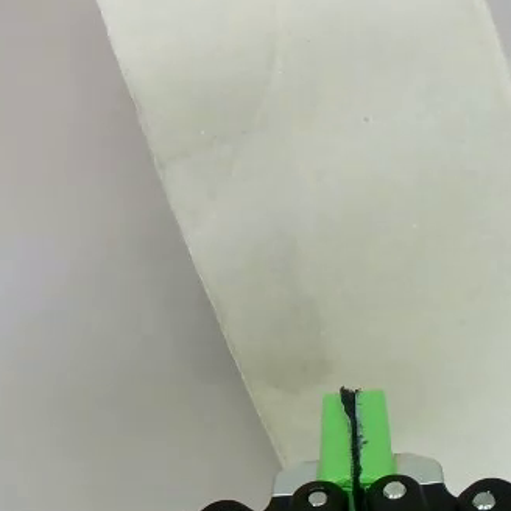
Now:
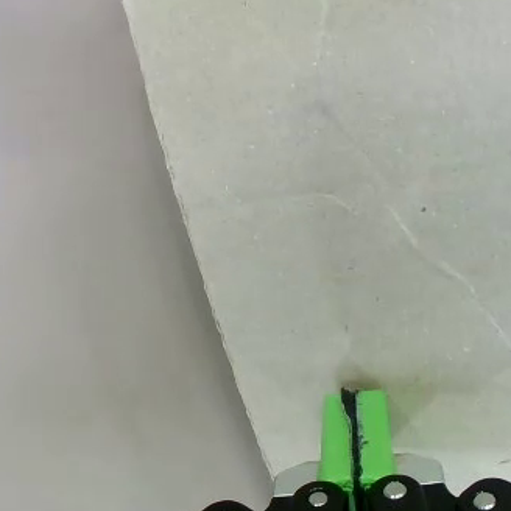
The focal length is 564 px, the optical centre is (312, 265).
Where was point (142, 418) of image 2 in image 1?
[207, 332]
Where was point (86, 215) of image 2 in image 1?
[165, 179]
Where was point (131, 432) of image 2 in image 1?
[199, 345]
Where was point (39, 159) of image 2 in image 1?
[131, 143]
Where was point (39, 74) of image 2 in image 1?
[128, 85]
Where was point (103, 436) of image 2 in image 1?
[178, 352]
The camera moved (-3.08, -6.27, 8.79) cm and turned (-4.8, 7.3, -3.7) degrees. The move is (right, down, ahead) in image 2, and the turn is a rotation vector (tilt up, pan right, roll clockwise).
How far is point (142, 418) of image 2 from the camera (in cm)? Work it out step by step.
Same point in image 1: (207, 332)
Lens distortion: too large to triangulate
Depth: about 24.5 cm
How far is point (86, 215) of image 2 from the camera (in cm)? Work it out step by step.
Same point in image 1: (165, 179)
Lens distortion: too large to triangulate
Depth: about 21.1 cm
